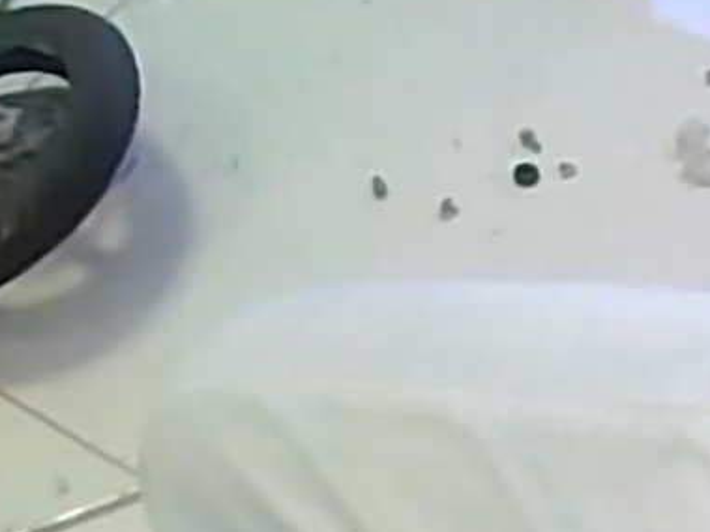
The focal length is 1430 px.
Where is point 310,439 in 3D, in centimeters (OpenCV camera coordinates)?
(-1.4, 5.4, 44.6)

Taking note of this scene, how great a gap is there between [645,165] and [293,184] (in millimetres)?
280

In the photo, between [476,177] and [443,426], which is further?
[476,177]

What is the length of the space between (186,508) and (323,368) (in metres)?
0.072

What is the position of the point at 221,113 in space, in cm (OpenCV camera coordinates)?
(-11.4, -13.0, 121.9)

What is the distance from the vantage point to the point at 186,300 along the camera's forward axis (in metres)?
1.115

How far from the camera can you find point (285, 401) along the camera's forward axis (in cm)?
46.1

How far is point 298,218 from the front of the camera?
1.148 meters

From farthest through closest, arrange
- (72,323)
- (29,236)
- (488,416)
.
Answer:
(72,323) → (29,236) → (488,416)

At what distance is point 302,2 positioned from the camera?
128.4cm

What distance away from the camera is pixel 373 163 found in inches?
46.02

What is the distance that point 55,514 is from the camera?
981 mm

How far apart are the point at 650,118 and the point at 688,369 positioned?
86.4cm

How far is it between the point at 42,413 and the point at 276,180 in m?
0.274

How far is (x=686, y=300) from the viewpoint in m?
0.444

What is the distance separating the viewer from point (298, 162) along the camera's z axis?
1.189 metres

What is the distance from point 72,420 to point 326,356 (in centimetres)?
59.2

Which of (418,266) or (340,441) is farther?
(418,266)

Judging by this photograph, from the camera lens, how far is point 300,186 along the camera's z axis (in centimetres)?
116.1

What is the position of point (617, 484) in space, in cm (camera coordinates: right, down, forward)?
(7.2, 6.0, 39.9)

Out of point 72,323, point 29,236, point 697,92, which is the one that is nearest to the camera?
point 29,236

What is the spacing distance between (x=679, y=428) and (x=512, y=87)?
34.30 inches
